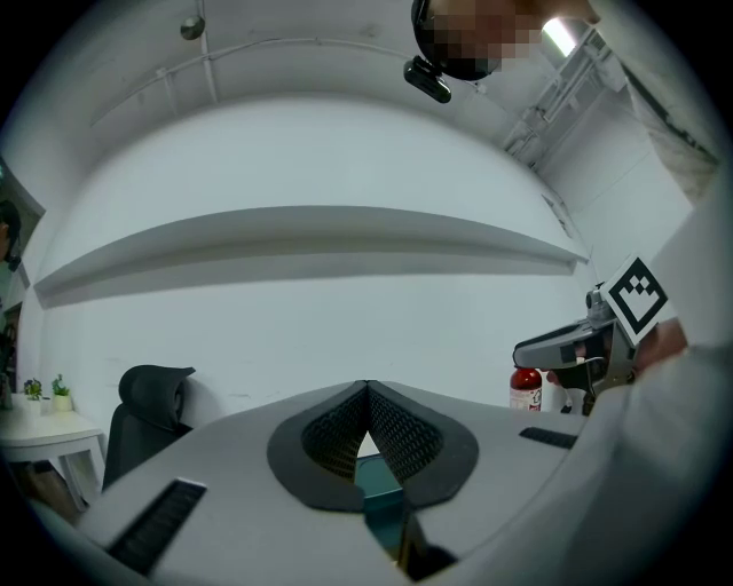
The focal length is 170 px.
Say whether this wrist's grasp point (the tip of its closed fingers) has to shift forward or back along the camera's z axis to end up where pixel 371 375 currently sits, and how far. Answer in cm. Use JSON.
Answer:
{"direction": "forward", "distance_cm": 36.8}

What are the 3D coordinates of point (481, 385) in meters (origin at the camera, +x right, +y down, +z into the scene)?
(0.438, 0.349, 0.540)

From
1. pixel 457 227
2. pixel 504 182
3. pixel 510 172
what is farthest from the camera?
pixel 510 172

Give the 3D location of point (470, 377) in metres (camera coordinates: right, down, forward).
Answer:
(0.379, 0.306, 0.541)

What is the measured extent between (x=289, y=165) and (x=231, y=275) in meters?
0.422

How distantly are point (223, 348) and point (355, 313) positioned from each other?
41.6cm

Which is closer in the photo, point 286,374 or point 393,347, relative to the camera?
point 286,374

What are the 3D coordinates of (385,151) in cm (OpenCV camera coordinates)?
(8.4, -62.9, 63.4)

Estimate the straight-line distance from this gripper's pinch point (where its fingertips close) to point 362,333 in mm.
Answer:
413

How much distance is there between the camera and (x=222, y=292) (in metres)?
0.461

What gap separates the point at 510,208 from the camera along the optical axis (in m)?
0.744

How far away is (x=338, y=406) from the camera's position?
0.077 meters

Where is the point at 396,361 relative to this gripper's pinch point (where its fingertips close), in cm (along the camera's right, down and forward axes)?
(8.6, 15.6, 39.9)

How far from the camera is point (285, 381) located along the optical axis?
0.424 m

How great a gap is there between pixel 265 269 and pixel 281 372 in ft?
1.071

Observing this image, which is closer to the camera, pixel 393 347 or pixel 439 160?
pixel 393 347

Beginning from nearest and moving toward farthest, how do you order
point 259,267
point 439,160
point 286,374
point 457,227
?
1. point 286,374
2. point 259,267
3. point 457,227
4. point 439,160

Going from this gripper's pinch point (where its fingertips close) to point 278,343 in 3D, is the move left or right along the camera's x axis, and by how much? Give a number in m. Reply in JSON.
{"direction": "left", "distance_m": 0.259}

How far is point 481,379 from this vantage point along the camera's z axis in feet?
1.797

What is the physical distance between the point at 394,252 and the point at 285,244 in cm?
39.8

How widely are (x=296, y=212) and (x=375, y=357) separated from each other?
488 mm

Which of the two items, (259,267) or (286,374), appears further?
(259,267)

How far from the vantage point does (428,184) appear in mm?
598

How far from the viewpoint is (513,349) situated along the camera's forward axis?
0.630 metres

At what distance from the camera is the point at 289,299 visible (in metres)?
0.503

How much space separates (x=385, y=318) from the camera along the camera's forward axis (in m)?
0.548

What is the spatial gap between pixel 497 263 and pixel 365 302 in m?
0.753
